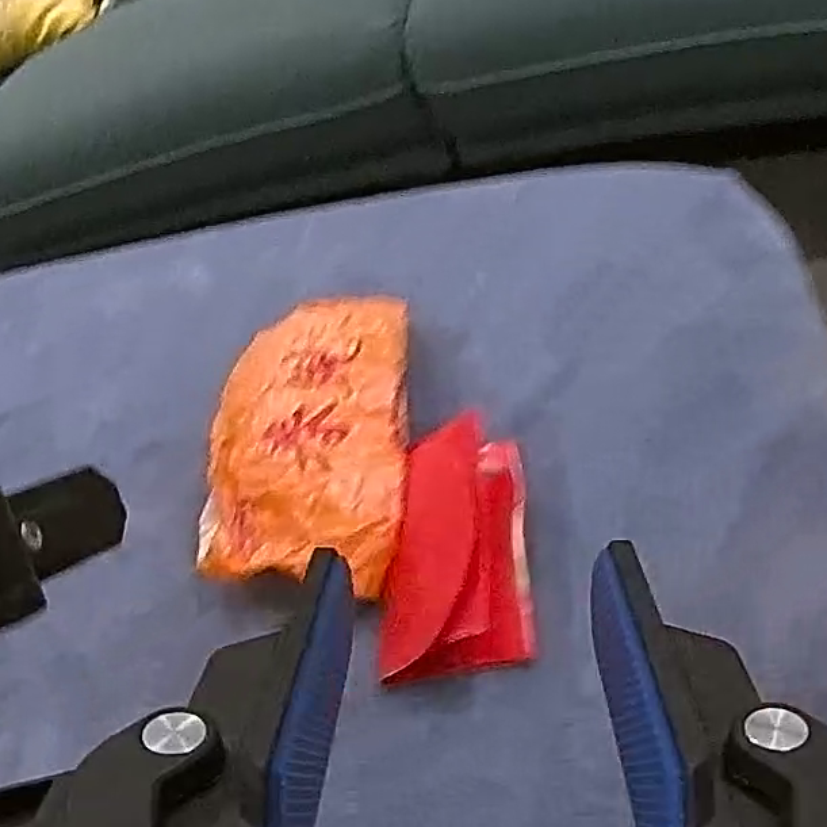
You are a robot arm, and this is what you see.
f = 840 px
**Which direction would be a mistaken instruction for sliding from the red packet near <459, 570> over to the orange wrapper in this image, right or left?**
right

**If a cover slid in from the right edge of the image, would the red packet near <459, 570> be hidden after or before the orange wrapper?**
before

